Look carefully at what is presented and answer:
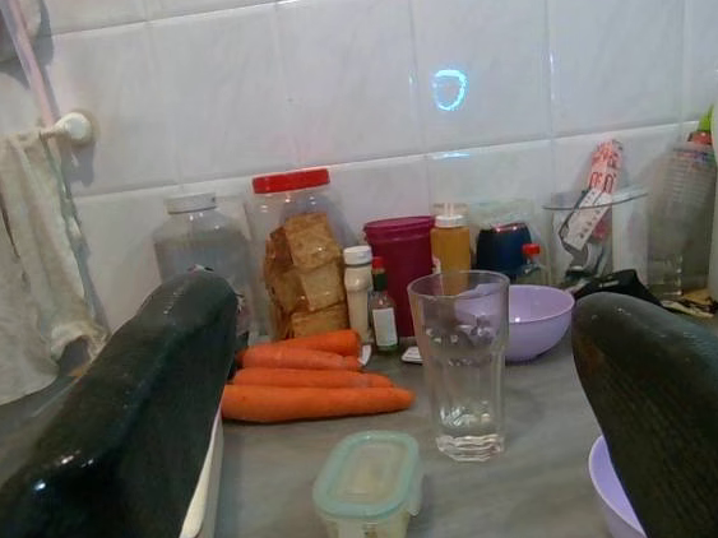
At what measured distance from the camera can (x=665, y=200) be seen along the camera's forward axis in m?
0.723

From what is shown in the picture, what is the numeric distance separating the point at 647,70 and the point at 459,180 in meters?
0.306

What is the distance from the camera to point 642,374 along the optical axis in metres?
0.077

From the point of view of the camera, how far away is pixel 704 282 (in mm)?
712

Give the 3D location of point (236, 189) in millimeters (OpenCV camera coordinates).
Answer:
(-185, -121, 786)

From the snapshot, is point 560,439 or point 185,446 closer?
point 185,446

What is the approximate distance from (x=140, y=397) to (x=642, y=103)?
0.844 metres

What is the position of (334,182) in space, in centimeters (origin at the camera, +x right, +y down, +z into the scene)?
(-3.6, -13.0, 78.2)

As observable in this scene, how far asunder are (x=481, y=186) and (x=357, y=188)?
18.5 cm

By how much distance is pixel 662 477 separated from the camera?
7.1 cm

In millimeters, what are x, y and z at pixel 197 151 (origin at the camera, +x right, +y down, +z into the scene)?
(-242, -177, 780)

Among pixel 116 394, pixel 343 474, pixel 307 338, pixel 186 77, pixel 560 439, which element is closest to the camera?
pixel 116 394

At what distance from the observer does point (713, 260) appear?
650 millimetres

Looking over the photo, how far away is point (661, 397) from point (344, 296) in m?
0.634

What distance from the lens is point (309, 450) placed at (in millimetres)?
477

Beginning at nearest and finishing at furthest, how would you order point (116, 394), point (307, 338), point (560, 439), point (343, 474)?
point (116, 394) → point (343, 474) → point (560, 439) → point (307, 338)

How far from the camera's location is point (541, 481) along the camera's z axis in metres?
0.388

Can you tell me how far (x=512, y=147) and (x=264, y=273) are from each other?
15.87 inches

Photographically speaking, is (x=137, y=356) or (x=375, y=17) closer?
(x=137, y=356)

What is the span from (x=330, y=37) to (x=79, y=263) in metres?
0.509

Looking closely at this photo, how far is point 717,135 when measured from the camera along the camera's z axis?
0.597 m

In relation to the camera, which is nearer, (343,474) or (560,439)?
(343,474)

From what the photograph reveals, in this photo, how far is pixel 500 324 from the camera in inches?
16.31
